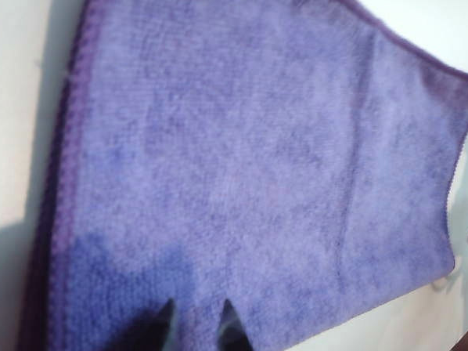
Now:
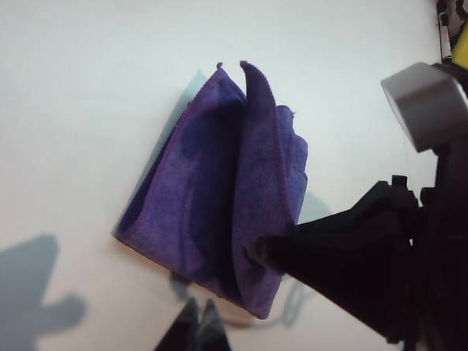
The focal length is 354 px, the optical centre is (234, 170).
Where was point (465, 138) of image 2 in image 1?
out of view
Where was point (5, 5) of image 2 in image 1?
out of view
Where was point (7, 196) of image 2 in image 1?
out of view
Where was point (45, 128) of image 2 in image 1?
[28, 93]
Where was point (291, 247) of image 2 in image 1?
moved
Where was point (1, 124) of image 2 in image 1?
out of view
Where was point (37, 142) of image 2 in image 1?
[4, 128]
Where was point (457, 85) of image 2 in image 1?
out of view
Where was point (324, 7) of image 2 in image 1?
out of view
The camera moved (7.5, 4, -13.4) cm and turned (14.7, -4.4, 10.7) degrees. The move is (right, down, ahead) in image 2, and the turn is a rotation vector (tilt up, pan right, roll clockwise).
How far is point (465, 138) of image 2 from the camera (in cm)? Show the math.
Same point in image 1: out of view, so can't triangulate
Estimated depth ≈ 15.5 cm
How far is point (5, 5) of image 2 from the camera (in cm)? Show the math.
Same point in image 1: out of view, so can't triangulate
Estimated depth ≈ 22.3 cm
